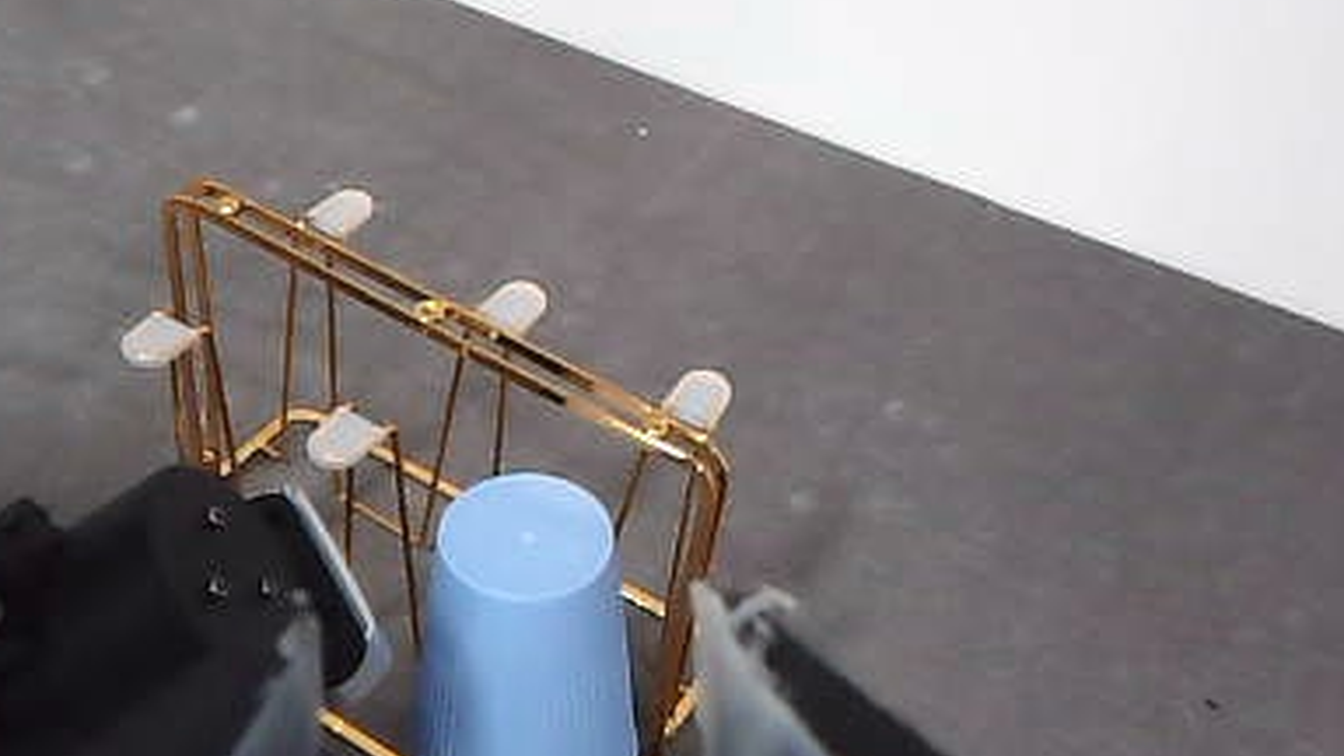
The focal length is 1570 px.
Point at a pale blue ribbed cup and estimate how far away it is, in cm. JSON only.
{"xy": [523, 754], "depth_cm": 51.1}
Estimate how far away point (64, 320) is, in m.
0.750
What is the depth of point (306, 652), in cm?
12.6
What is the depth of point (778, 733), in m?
0.107
